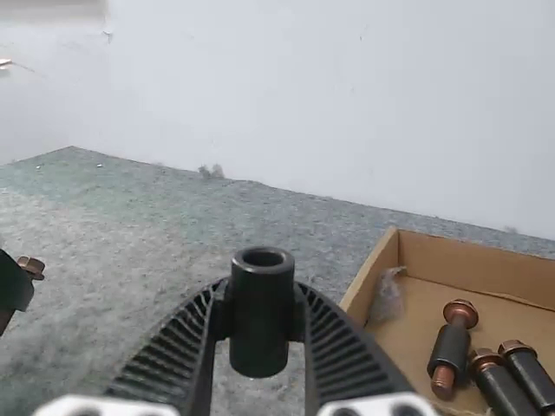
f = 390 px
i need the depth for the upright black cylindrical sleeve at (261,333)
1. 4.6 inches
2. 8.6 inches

1

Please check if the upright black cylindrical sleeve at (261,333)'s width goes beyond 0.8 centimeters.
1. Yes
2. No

1

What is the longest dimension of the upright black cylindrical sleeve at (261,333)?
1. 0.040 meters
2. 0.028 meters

1

